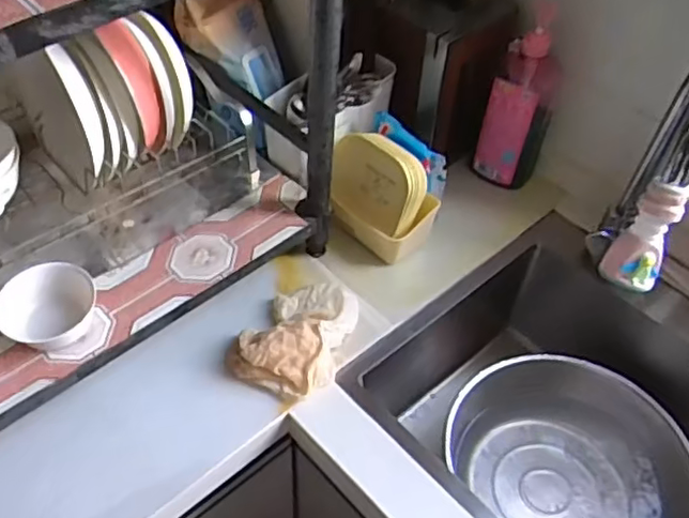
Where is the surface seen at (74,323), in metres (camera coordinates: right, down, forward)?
(-0.306, 0.073, 0.719)

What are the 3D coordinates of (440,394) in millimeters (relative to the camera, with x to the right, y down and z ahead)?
(146, 212, 1031)

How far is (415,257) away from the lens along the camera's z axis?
0.962 metres

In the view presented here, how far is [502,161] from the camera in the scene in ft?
3.346

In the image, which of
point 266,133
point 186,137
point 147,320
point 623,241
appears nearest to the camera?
point 623,241

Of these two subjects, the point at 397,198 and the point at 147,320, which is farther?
the point at 397,198

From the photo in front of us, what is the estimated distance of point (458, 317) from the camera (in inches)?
40.43

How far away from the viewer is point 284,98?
36.17 inches

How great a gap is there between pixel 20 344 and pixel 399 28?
2.150 feet

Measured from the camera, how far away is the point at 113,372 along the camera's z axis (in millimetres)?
773

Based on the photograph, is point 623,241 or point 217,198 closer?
point 623,241

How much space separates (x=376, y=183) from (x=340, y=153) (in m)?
0.069

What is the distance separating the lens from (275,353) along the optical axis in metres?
0.774

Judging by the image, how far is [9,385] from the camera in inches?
26.84

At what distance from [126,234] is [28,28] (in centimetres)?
43.0

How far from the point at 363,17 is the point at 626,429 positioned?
0.691 metres

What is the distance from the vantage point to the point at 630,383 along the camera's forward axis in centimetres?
93.4

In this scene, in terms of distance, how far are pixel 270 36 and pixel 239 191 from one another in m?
0.235

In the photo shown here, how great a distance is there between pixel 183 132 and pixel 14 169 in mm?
205

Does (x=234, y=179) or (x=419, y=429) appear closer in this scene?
(x=234, y=179)

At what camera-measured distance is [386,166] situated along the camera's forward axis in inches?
36.47

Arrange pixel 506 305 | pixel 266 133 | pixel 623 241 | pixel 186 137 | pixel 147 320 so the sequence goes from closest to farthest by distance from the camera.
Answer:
1. pixel 623 241
2. pixel 147 320
3. pixel 186 137
4. pixel 266 133
5. pixel 506 305

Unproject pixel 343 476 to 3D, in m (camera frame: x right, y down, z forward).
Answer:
(-0.002, 0.251, 0.746)
